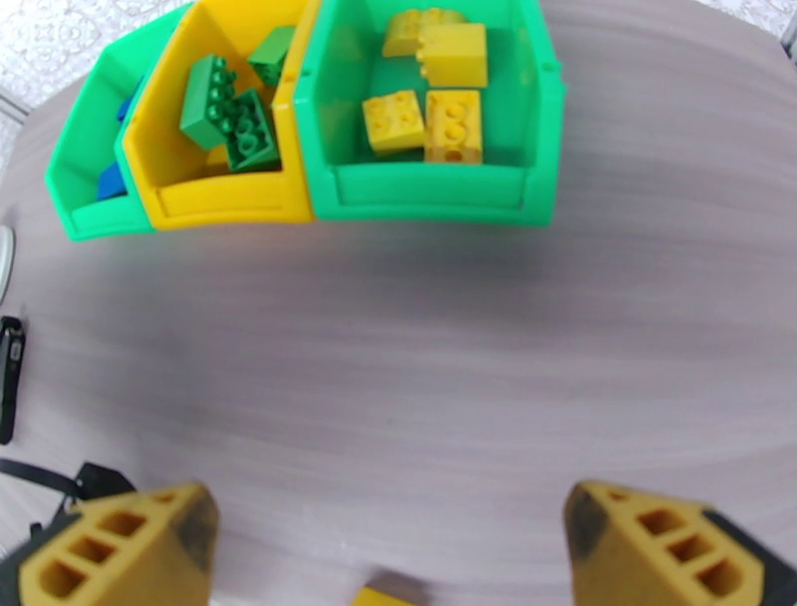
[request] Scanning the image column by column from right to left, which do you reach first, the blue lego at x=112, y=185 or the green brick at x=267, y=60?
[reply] The green brick.
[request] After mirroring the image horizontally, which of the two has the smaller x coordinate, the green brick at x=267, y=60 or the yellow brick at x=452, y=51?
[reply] The yellow brick.
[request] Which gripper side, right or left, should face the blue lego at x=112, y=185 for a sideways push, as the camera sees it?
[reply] Left.
